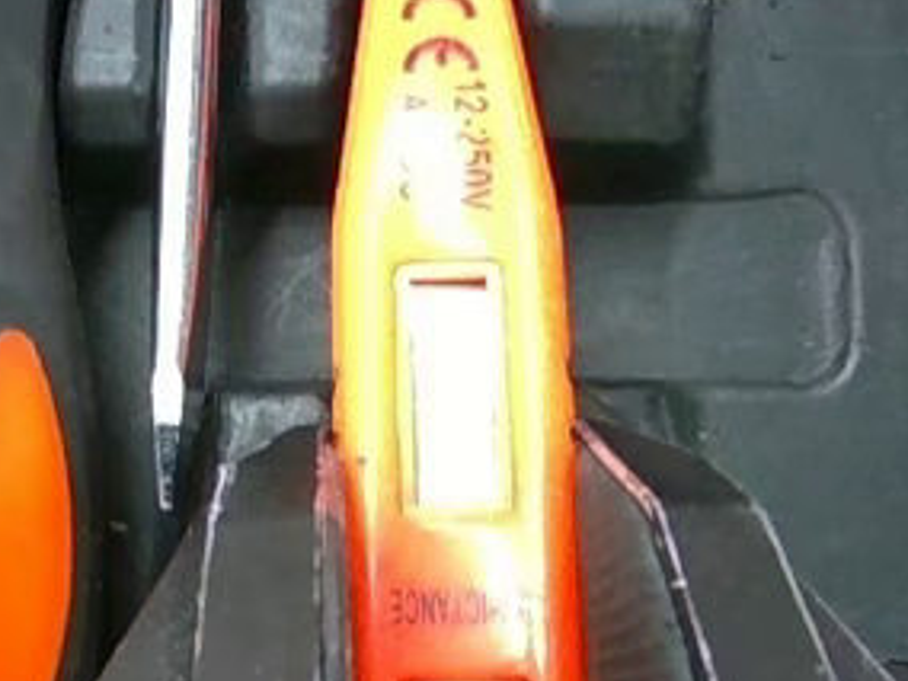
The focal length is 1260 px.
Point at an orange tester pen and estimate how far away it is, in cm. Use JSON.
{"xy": [446, 62], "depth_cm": 9.8}
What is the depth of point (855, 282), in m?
0.118
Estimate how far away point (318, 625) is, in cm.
6.9
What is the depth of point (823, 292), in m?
0.118
